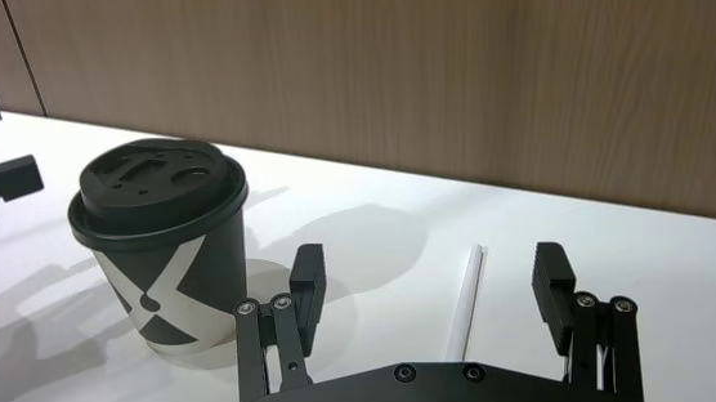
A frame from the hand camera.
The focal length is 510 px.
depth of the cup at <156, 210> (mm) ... 243
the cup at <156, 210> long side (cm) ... 12.1
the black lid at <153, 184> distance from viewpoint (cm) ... 25.9
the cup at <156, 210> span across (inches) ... 3.2
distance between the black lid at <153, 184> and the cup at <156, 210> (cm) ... 2.2
